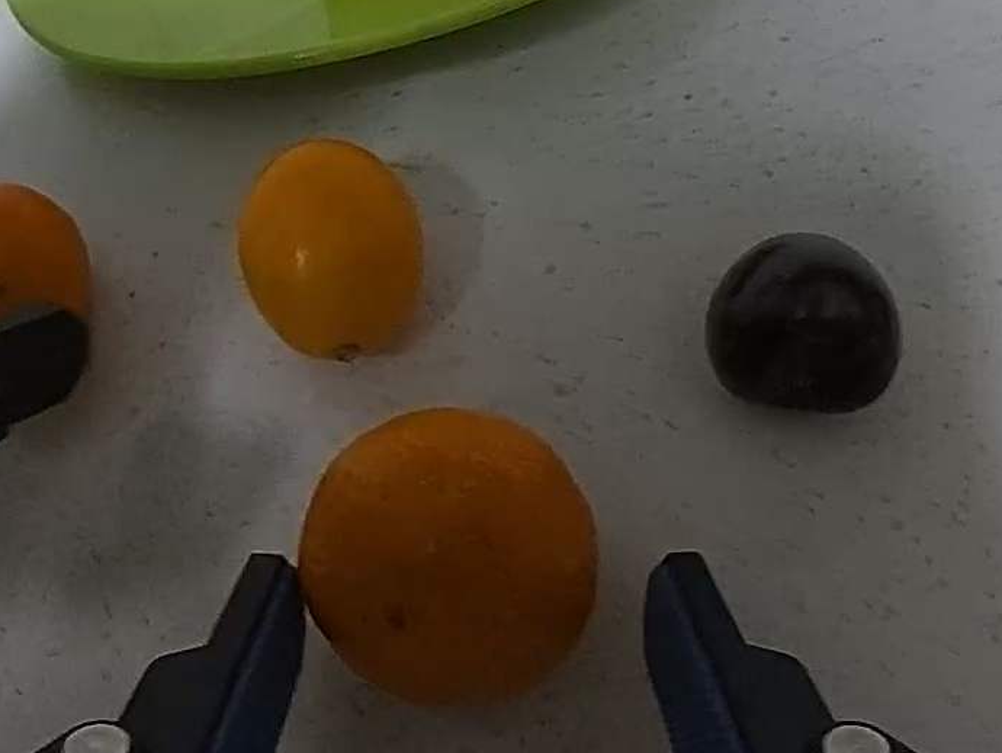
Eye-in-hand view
**The black fruit near 803,327 is where the small round orange fruit near 447,538 has to end up. Which way does it move, left or right?
(1) left
(2) right**
2

**in the photo, does the small round orange fruit near 447,538 have to go down or up to get to the black fruit near 803,327?
(1) up
(2) down**
1

**Is the small round orange fruit near 447,538 narrower than 8 centimetres or not?
(1) Yes
(2) No**
1

